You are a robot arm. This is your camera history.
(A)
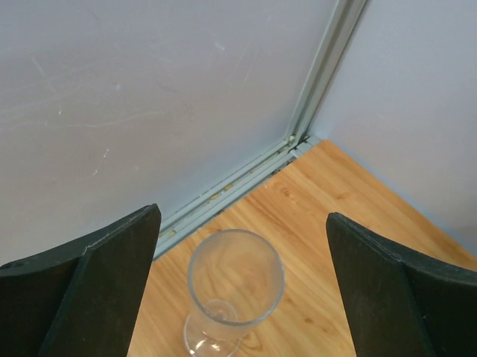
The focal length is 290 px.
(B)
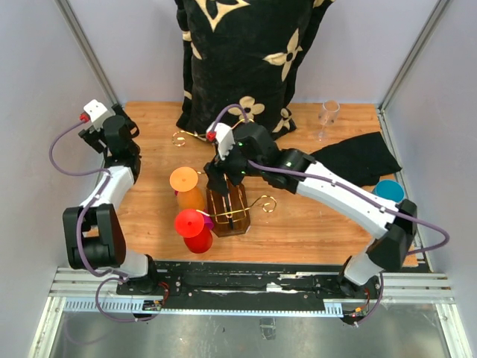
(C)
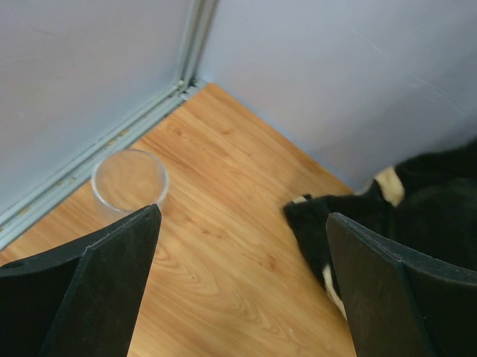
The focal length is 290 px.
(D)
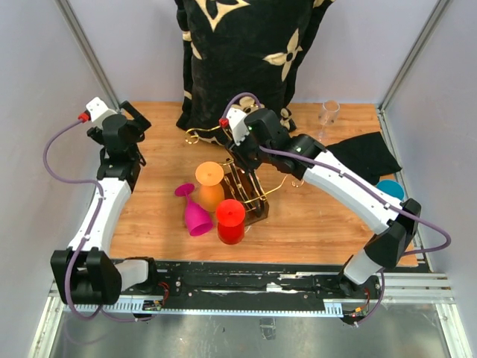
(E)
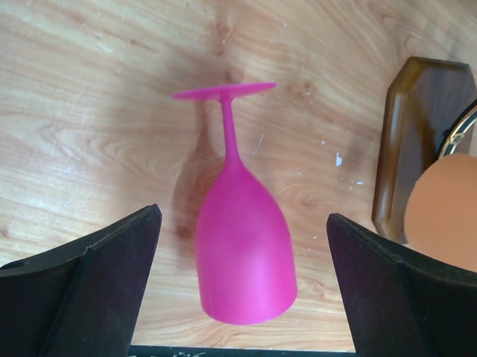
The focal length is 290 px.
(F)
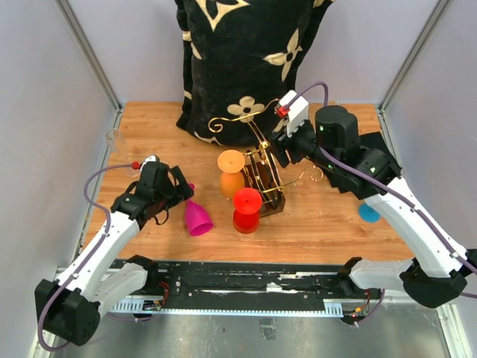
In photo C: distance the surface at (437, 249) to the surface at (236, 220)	27 cm
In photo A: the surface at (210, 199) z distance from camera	47 cm
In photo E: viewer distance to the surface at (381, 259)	9 cm
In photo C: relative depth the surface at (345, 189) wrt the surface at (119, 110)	11 cm
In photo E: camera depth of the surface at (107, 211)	23 cm
